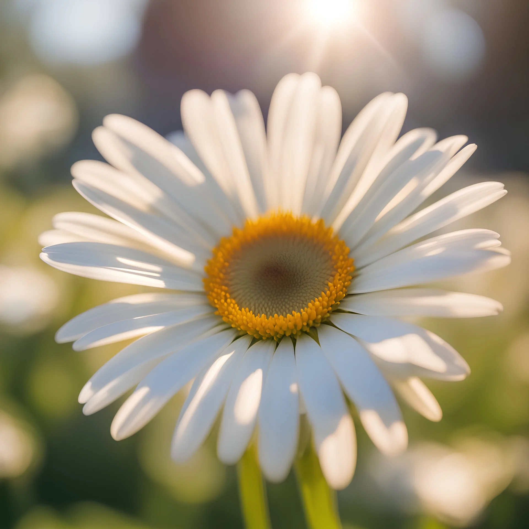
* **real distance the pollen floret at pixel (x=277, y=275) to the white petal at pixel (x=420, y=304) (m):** 0.028
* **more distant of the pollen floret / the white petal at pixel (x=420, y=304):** pollen floret
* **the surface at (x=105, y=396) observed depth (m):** 0.079
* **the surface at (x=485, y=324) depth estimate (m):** 0.119
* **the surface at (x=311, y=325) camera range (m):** 0.091
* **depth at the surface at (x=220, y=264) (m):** 0.104
